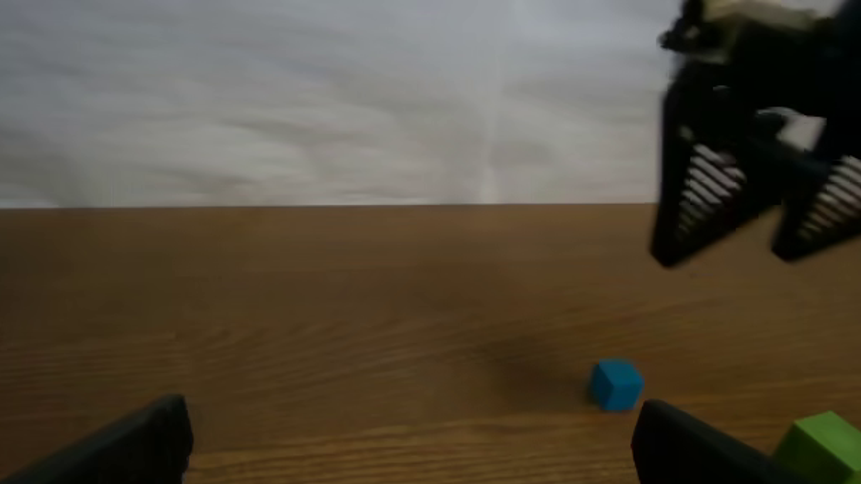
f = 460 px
Advance the TCP 41 centimetres along its approach direction: would it remain short of the small blue cube at pixel <618, 383>?
No
Advance the TCP 4 centimetres along its approach direction: would it remain short of the green cube at pixel <823, 450>?
Yes
For alignment with the small blue cube at pixel <618, 383>, what lateral step should the arm take?
Right 14.2 centimetres
Left/right offset of the green cube at pixel <823, 450> with respect to the end effector?
Right 19.2 centimetres
In the camera on the hand, the green cube at pixel <823, 450> is how much up or down from the gripper center line?
Down 10.5 centimetres
